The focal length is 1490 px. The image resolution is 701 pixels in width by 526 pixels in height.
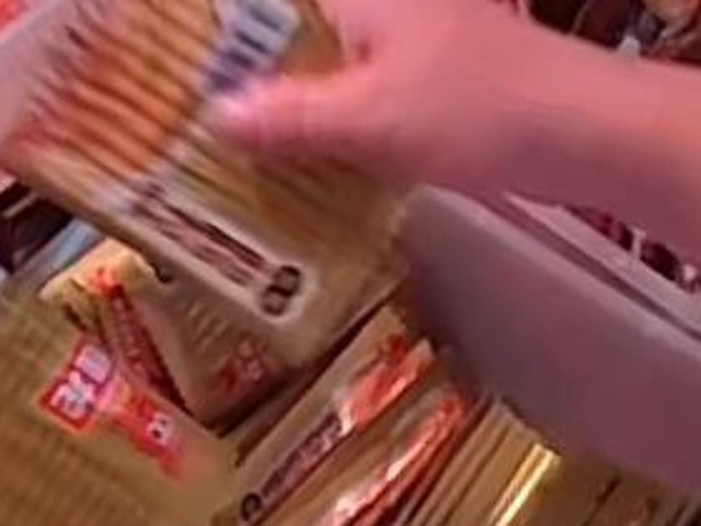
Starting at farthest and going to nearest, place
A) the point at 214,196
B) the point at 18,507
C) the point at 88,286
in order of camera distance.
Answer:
the point at 88,286, the point at 214,196, the point at 18,507

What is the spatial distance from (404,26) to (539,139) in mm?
46

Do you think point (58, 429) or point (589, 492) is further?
point (589, 492)

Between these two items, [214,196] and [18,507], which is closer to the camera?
[18,507]

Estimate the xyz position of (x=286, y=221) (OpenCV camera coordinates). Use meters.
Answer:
(-0.019, -0.012, 0.429)

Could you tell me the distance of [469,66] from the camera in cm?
38.6

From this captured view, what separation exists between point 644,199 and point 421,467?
21.4 centimetres

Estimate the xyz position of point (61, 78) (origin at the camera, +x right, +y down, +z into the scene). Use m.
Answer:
(-0.083, -0.053, 0.422)

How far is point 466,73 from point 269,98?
58 mm

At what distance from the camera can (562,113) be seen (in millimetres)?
384

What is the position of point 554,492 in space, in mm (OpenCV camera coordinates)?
(71, 80, 525)

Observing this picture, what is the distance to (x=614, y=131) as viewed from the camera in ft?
1.253

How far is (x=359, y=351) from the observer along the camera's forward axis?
589 mm

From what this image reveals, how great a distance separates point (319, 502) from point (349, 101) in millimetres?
207

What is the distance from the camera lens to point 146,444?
0.889 ft

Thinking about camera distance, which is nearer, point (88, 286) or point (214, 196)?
point (214, 196)

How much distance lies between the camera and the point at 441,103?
390mm

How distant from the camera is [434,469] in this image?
575 millimetres

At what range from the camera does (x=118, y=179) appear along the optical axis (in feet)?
1.411

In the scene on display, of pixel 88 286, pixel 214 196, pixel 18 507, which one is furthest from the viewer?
pixel 88 286

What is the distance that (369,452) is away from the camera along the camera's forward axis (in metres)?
0.572

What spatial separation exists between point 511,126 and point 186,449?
0.151 metres
